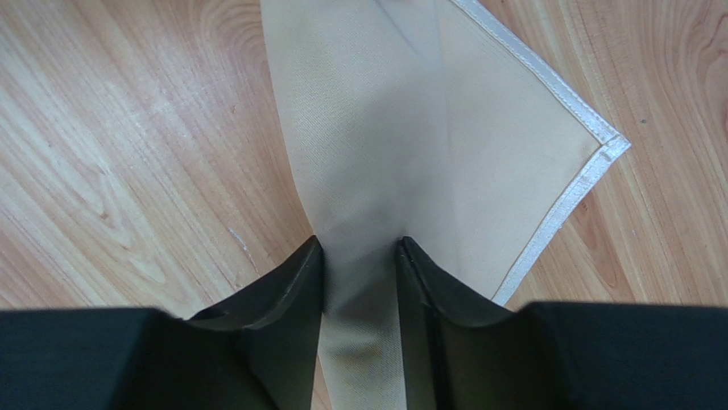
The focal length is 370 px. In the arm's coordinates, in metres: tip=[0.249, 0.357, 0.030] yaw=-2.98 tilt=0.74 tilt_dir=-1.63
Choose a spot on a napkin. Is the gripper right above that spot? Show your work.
Napkin: at (410, 111)
Where the gripper would land: (358, 246)
Error right in the image: about 0.022 m
Error up in the image: about 0.054 m
Image right, in the arm's axes = (cos(yaw), sin(yaw)) = (cos(-2.98), sin(-2.98)) = (-0.987, -0.161)
Image up, in the arm's axes = (-sin(yaw), cos(yaw)) = (0.161, -0.987)
Move = error right * image right + error up * image up = 0.022 * (-0.987, -0.161) + 0.054 * (0.161, -0.987) = (-0.013, -0.057) m
Target = tip + move = (0.249, 0.357) + (-0.013, -0.057) = (0.236, 0.300) m
Length of the move = sqrt((-0.013)^2 + (-0.057)^2) = 0.058 m
Lined up (within 0.02 m)? 0.058 >= 0.02, so no
